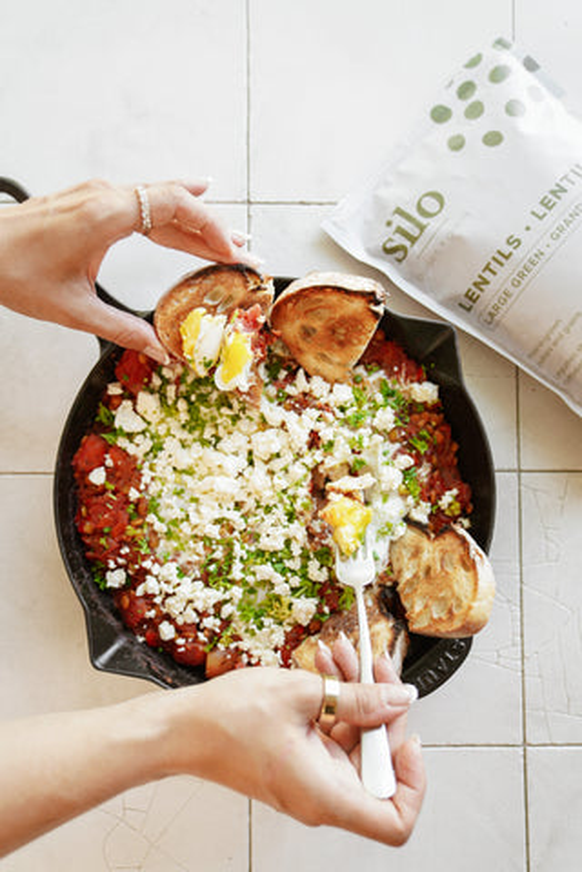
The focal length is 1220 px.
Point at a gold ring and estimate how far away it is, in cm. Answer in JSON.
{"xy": [330, 700], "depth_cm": 63.9}
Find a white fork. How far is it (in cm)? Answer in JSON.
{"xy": [377, 734], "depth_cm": 65.6}
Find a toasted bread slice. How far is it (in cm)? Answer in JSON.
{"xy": [210, 297], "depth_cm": 77.0}
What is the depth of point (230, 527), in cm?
78.6
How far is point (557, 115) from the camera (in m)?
0.816
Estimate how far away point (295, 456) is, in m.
0.784
